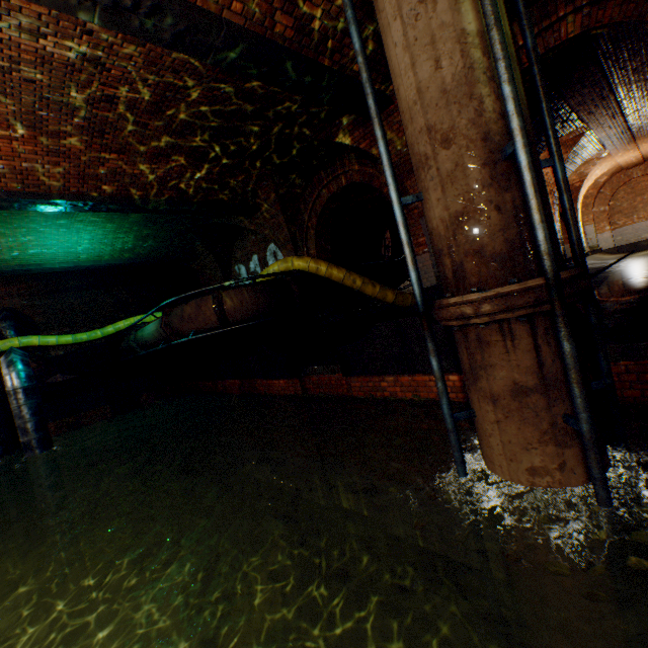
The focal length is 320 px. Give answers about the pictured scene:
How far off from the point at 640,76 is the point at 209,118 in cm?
1039

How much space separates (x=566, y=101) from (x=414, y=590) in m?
12.0

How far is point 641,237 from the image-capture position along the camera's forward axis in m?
19.2

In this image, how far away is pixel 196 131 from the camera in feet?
20.8

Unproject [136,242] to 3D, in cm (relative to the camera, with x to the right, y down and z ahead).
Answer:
(-646, -280, 1114)

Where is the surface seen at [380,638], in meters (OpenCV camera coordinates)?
(0.97, 5.42, 5.59)

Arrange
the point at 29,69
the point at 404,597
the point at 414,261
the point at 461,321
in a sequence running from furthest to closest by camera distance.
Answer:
the point at 404,597 > the point at 29,69 > the point at 414,261 > the point at 461,321

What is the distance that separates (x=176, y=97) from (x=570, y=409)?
22.2ft

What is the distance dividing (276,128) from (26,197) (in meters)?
5.13

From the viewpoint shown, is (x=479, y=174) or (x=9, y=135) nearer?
(x=479, y=174)

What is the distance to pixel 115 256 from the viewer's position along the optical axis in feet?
37.6

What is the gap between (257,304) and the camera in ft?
26.5

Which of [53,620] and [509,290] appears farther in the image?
[53,620]

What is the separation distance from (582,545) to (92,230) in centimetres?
1222

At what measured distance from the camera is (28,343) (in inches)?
430

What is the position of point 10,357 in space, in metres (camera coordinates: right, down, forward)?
(-9.16, 0.99, 9.47)

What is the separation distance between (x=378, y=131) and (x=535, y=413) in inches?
113

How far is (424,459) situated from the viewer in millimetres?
5977

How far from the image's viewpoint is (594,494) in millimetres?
2391

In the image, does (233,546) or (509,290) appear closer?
(509,290)

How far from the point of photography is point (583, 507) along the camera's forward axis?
8.64ft

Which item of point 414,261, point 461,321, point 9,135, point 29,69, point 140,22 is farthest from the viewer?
point 9,135

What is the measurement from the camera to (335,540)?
7.73m
